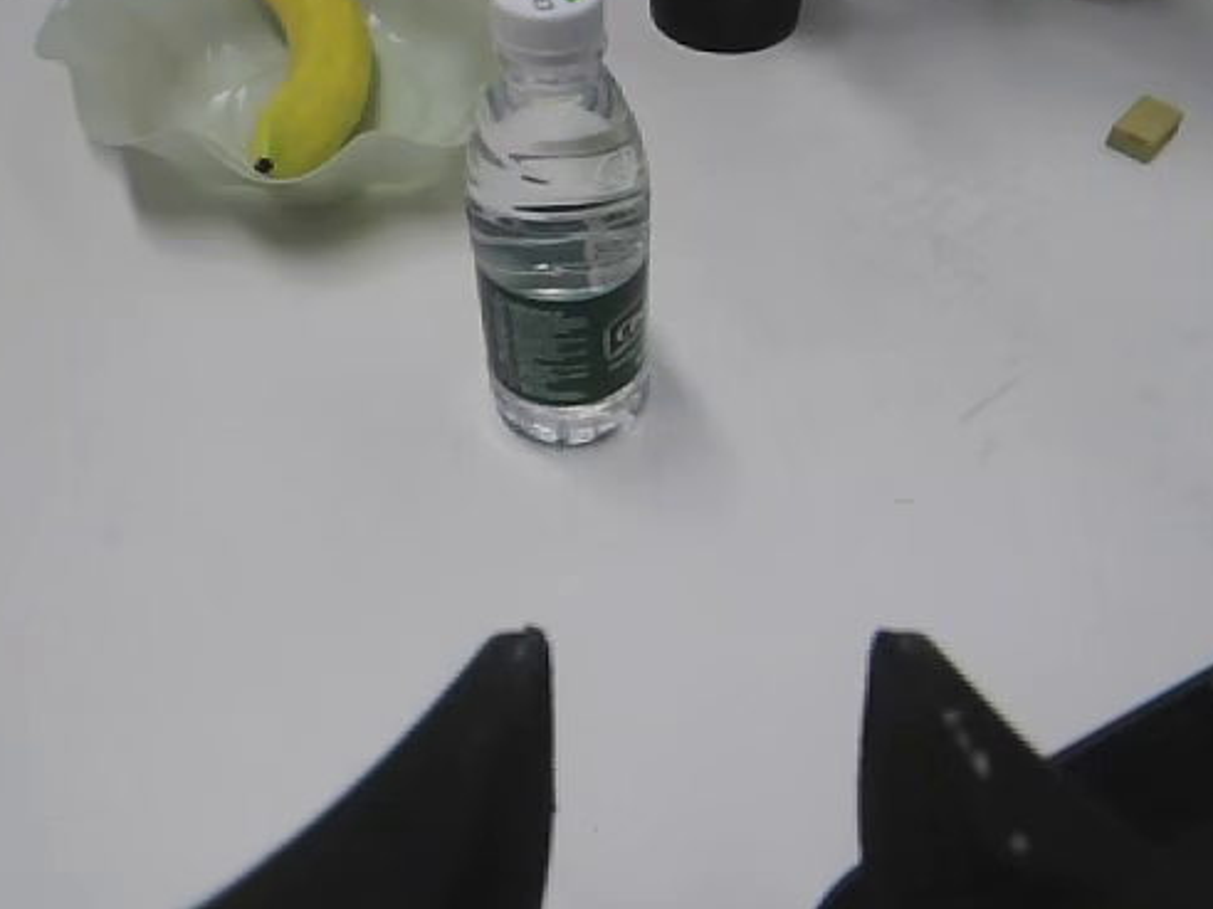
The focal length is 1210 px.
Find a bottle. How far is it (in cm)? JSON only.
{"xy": [559, 176], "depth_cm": 35.5}
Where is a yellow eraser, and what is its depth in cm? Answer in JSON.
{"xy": [1152, 122], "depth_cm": 55.9}
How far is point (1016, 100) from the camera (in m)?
0.588
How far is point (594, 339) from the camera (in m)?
0.400
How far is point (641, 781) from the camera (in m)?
0.363
